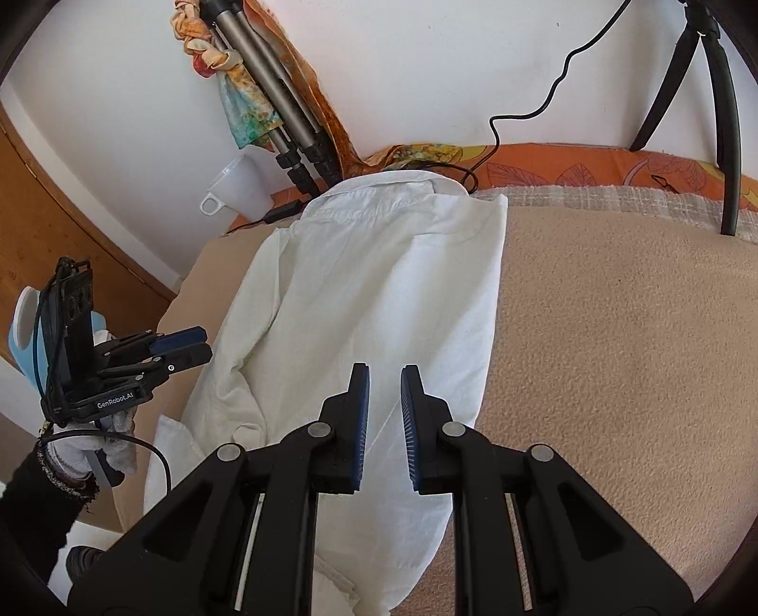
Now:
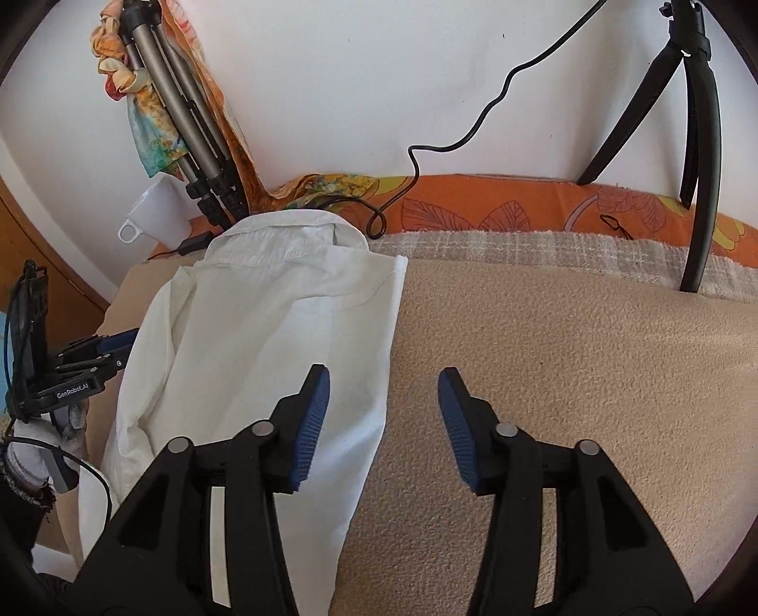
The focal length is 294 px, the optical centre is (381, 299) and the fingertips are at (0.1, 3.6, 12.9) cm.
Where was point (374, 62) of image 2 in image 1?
[454, 46]
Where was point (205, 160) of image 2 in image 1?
[300, 131]
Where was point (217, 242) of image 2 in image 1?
[316, 203]
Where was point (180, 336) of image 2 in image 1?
[286, 282]
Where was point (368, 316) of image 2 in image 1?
[478, 246]
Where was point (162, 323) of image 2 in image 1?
[270, 269]
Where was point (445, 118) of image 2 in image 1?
[517, 95]
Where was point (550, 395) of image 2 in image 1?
[629, 304]
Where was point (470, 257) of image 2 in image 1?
[552, 204]
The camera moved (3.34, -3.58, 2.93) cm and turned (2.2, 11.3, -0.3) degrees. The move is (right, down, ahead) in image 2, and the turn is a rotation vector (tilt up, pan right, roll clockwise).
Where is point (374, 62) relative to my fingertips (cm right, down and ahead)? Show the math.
Match in image 1: (454, 46)
Lens distortion: too large to triangulate
Depth ≈ 16.9 cm
Right of the camera ≈ -0.5 cm
Down from the camera ≈ -18.1 cm
From the fingertips = (right, down, depth) - fingertips = (-0.5, -18.1, 16.9) - (0.1, 3.6, 12.9) = (-0.6, -21.7, 4.0) cm
Would closing now pinch that exact spot? no
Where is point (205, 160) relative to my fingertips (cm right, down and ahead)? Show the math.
Match in image 1: (300, 131)
Lens distortion: too large to triangulate
Depth ≈ 22.2 cm
Right of the camera ≈ -16.9 cm
Down from the camera ≈ -13.4 cm
From the fingertips = (right, down, depth) - fingertips = (-16.9, -13.4, 22.2) - (0.1, 3.6, 12.9) = (-17.0, -17.0, 9.3) cm
Would closing now pinch that exact spot? no
